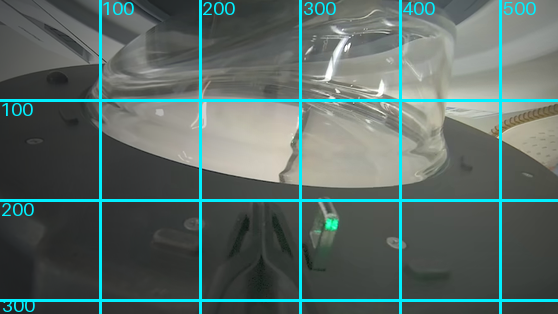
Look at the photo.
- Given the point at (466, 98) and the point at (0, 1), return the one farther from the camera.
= point at (466, 98)
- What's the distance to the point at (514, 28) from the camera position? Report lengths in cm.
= 27.4
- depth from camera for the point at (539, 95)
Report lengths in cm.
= 40.9
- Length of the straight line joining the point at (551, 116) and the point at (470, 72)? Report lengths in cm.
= 10.7
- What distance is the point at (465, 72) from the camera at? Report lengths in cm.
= 38.2
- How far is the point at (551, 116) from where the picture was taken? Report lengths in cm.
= 38.2
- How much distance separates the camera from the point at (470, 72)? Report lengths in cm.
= 38.0
